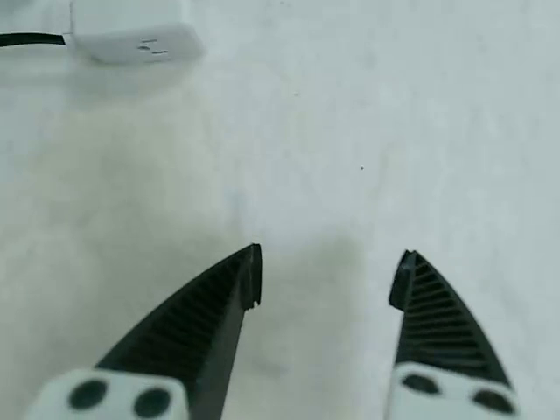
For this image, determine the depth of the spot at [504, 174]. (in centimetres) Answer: Approximately 15.4 cm.
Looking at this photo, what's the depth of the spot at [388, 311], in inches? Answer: Approximately 5.7 in.
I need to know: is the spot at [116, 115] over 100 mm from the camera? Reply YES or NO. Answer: YES.
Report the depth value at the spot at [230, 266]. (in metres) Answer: Approximately 0.123 m.
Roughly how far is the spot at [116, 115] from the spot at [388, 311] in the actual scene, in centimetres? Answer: Approximately 14.1 cm.
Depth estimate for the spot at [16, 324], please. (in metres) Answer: Approximately 0.156 m.
